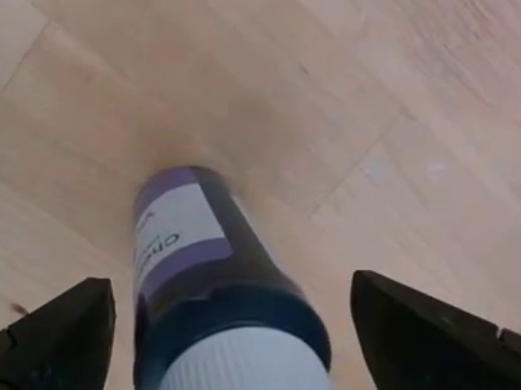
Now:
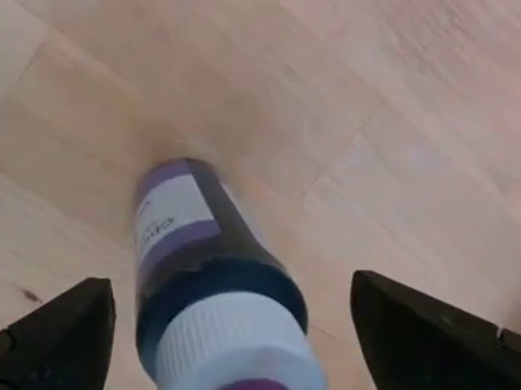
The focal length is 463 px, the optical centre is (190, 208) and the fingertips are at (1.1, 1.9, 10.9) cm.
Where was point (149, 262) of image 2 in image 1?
[151, 283]
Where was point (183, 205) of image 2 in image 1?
[190, 219]
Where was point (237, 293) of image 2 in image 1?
[252, 328]
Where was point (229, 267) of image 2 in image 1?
[242, 297]
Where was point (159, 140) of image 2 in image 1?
[162, 145]
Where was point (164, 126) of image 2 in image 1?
[169, 129]
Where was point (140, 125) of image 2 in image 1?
[142, 127]
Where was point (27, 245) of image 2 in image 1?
[19, 255]
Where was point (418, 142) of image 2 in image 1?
[440, 154]
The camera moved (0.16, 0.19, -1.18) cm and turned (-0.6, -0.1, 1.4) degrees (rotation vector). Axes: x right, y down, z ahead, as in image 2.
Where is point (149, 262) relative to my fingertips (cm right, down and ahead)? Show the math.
Same point in image 1: (151, 283)
Lens distortion: small
With the camera's turn undone = (151, 283) rotated by (0.6, 0.1, -1.4) degrees = (154, 279)
Shift in y = 279 - 262 = 17 px
Pixels from centre = 279 - 208 = 71 px
Depth = (focal length * move down - pixels from centre * move ahead) / shift = (463 * 0.19 - 71 * (-1.18)) / 17 = (87.97 - (-83.78)) / 17 = 171.75 / 17 = 10.1 cm
Right of the camera = (x - centre x) * depth / focal length = (149 - 190) * 10.1 / 463 = -0.9 cm
Down from the camera = (y - centre y) * depth / focal length = (262 - 208) * 10.1 / 463 = 1.2 cm
From the fingertips = (right, down, depth) - fingertips = (-0.9, 1.2, 10.1) - (1.1, 1.9, 10.9) = (-2.0, -0.7, -0.8) cm
Between the fingers? yes
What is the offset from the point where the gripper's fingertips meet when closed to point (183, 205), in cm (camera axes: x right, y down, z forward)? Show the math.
Same point in image 1: (190, 219)
Lens distortion: small
With the camera's turn undone = (190, 219) rotated by (0.6, 0.1, -1.4) degrees = (191, 214)
Shift in y = 214 - 205 = 9 px, too small to triangulate
Estimated depth ≈ 11.8 cm
Right of the camera = (x - centre x) * depth / focal length = (183 - 190) * 11.8 / 463 = -0.2 cm
Down from the camera = (y - centre y) * depth / focal length = (205 - 208) * 11.8 / 463 = -0.1 cm
From the fingertips = (right, down, depth) - fingertips = (-0.2, -0.1, 11.8) - (1.1, 1.9, 10.9) = (-1.3, -2.0, 0.9) cm
Between the fingers? no
